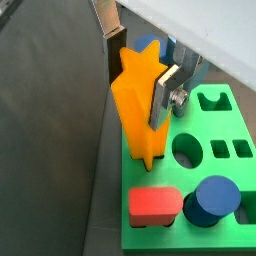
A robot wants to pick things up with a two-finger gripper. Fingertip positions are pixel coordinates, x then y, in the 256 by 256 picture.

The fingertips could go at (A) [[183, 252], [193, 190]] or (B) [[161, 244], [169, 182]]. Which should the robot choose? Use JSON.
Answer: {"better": "B", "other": "slips"}

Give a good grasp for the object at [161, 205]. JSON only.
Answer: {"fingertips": [[147, 185], [157, 237]]}

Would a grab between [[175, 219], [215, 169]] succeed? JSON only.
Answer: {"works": false, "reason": "blocked"}

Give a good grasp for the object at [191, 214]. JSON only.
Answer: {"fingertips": [[197, 177], [220, 234]]}

